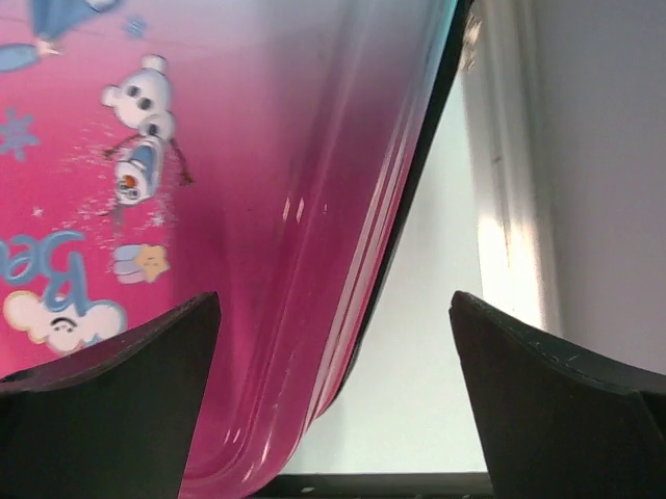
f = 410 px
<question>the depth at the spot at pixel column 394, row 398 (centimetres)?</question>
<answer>In this image, the depth of the spot at pixel column 394, row 398 is roughly 40.3 cm.</answer>
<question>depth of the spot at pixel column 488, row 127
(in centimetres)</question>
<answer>The spot at pixel column 488, row 127 lies at roughly 37.8 cm from the camera.</answer>
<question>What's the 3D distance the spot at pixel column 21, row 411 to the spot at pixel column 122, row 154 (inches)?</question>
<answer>A string stretched from the spot at pixel column 21, row 411 to the spot at pixel column 122, row 154 would measure 6.2 in.</answer>
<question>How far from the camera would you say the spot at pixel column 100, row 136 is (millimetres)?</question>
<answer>The spot at pixel column 100, row 136 appears at a camera distance of 187 mm.</answer>
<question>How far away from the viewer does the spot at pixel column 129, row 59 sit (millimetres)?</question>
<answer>Measured from the camera, the spot at pixel column 129, row 59 is 186 mm away.</answer>
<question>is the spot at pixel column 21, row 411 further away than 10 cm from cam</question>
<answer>no</answer>
